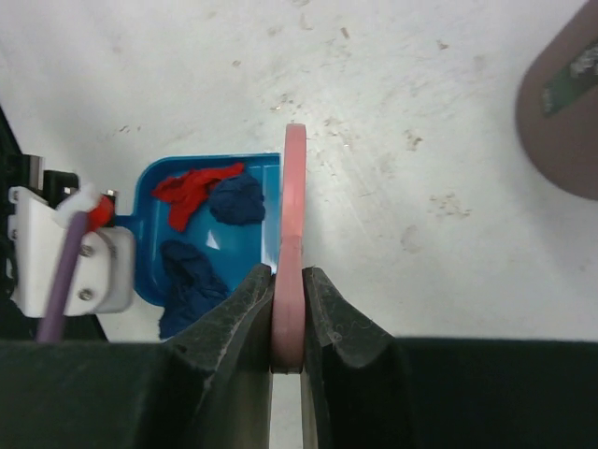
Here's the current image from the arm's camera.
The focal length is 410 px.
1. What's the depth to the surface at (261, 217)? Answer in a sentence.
The distance from the camera to the surface at (261, 217) is 315 millimeters.
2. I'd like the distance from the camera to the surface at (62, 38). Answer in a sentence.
The distance from the camera to the surface at (62, 38) is 419 millimeters.
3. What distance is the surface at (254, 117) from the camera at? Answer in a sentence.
Relative to the camera, the surface at (254, 117) sits at a depth of 395 millimeters.
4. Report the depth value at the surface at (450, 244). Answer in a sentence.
The surface at (450, 244) has a depth from the camera of 371 millimeters.
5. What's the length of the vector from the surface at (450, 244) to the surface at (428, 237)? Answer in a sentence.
A string stretched from the surface at (450, 244) to the surface at (428, 237) would measure 21 millimeters.
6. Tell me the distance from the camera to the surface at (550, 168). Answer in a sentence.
The surface at (550, 168) appears at a camera distance of 348 millimeters.
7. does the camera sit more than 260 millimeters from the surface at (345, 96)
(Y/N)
Y
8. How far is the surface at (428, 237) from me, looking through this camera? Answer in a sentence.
The surface at (428, 237) has a depth from the camera of 374 millimeters.
